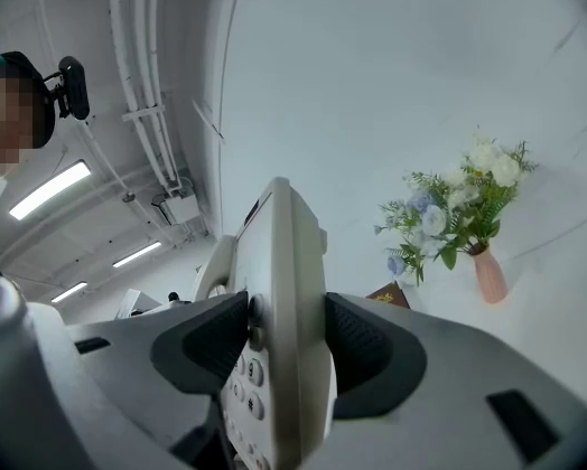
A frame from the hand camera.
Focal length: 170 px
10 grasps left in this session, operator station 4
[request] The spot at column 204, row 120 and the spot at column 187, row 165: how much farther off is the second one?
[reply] 5.2 feet farther.
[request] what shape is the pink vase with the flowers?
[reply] It's a slim, upright vase, roughly cylindrical.
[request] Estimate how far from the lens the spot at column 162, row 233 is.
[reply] Around 12.4 feet.
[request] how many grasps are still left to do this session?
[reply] There are 10 grasps left in this session.
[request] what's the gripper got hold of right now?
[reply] an off-white push-button telephone
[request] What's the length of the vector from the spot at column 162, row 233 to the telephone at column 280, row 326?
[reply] I'd say 16.5 feet.
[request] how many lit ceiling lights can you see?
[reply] three
